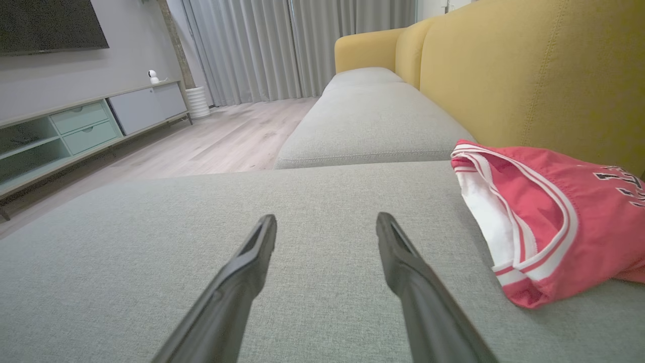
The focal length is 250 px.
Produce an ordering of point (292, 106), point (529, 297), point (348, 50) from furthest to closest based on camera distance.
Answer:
1. point (292, 106)
2. point (348, 50)
3. point (529, 297)

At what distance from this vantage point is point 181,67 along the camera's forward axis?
117.08 inches

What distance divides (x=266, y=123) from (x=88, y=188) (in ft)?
4.980

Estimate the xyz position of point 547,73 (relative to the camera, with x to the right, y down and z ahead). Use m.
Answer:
(0.424, -0.241, 0.447)

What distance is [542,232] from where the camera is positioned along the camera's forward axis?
0.688ft

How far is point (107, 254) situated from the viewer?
1.044 ft

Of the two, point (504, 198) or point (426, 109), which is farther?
point (426, 109)

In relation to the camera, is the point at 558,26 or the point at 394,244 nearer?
the point at 394,244

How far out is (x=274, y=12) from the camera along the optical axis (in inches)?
123.44

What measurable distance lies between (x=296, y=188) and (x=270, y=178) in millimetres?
80

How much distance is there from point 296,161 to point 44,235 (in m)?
0.506

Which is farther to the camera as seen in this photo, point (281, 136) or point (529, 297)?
point (281, 136)

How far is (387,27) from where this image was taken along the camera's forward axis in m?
3.072

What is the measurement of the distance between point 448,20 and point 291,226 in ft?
3.889

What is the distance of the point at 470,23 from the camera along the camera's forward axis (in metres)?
0.741

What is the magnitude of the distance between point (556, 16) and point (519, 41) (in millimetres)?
79

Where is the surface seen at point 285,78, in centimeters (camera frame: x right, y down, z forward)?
(-53.0, -176.3, 355.1)

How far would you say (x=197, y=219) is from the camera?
13.95 inches

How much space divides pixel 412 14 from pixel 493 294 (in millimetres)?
3758

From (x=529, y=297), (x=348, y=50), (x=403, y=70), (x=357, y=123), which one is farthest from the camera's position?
(x=348, y=50)

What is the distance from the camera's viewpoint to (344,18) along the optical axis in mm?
3075

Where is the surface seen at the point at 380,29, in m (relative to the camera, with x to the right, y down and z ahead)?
(0.730, -2.174, 3.090)

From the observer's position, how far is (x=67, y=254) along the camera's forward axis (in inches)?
13.08
